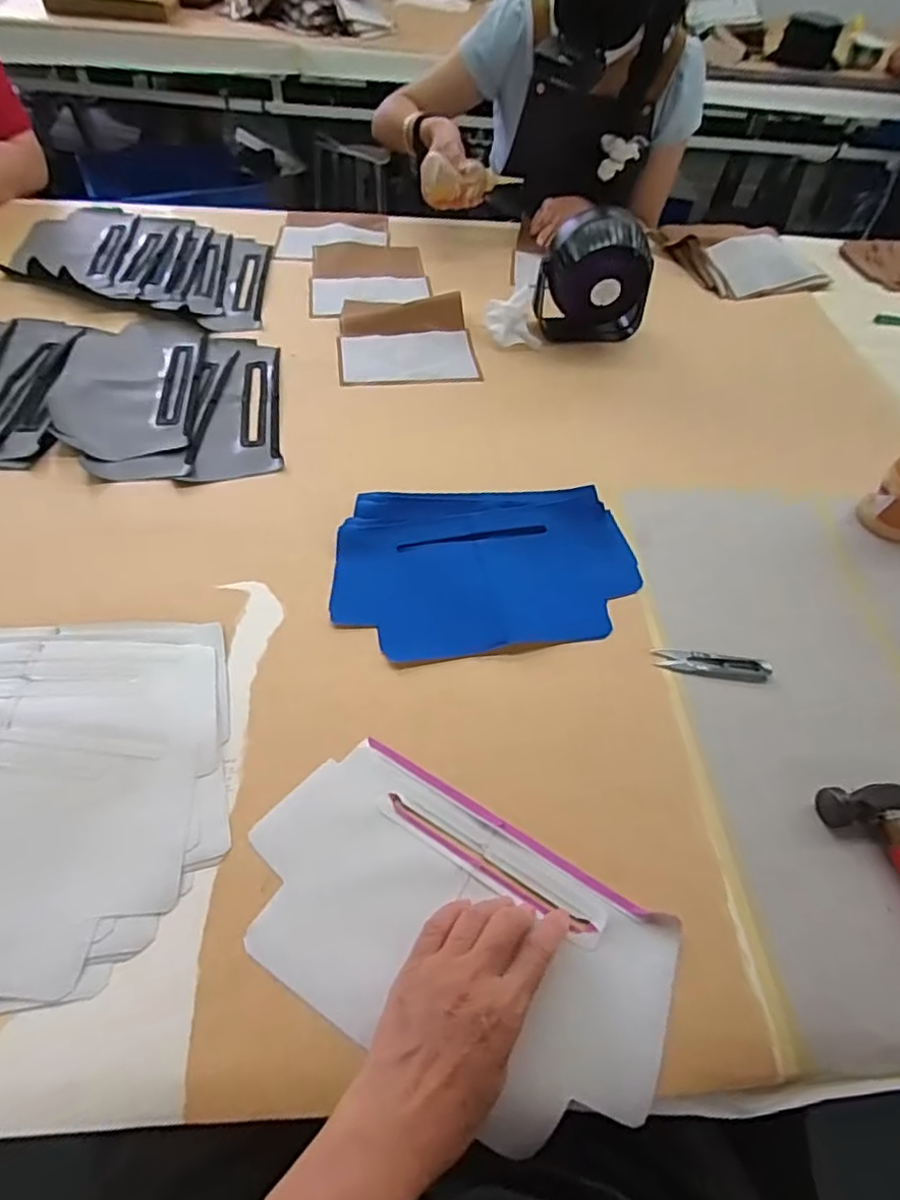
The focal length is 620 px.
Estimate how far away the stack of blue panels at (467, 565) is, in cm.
62.5
